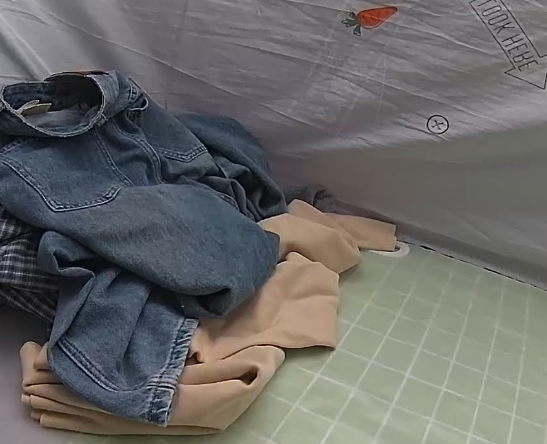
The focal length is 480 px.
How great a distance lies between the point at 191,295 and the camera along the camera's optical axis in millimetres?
427

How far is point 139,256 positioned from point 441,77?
1.431 feet

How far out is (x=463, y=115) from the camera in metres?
0.58

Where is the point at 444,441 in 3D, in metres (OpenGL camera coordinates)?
(0.149, -0.182, -0.360)

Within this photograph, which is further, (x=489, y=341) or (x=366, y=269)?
(x=366, y=269)

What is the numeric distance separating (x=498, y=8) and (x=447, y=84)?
0.13 m

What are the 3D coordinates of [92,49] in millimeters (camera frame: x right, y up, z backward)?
(-237, 245, -590)

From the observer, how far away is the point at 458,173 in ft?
2.02

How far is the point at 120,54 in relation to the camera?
2.020 ft

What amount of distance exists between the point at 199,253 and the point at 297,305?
11.9 cm

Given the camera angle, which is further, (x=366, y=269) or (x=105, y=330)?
(x=366, y=269)

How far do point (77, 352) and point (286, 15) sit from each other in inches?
19.97

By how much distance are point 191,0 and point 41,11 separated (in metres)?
0.20

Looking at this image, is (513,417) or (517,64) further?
(517,64)

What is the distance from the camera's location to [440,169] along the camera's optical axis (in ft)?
2.06

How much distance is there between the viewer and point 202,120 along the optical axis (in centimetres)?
66.6

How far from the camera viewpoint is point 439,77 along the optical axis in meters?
0.58

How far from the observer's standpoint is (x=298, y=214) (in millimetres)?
669

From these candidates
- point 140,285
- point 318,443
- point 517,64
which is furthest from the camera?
point 517,64

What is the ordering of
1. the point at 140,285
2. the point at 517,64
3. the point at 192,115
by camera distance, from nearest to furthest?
the point at 140,285
the point at 517,64
the point at 192,115

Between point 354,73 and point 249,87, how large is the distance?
0.15 meters

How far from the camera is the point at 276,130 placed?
27.35 inches

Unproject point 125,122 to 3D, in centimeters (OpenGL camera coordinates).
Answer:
(-17.7, 12.7, -55.9)
